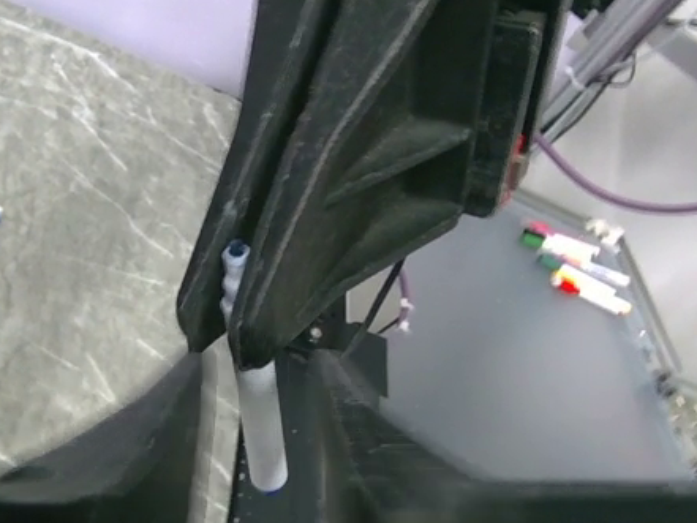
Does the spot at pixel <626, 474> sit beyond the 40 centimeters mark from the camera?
Yes
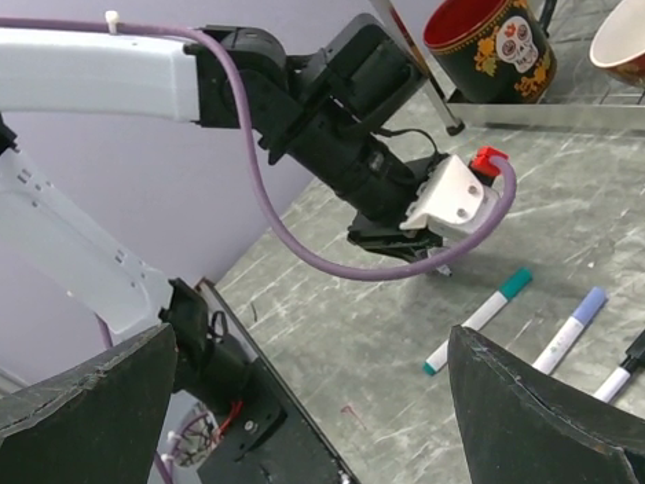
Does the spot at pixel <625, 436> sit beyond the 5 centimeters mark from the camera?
Yes
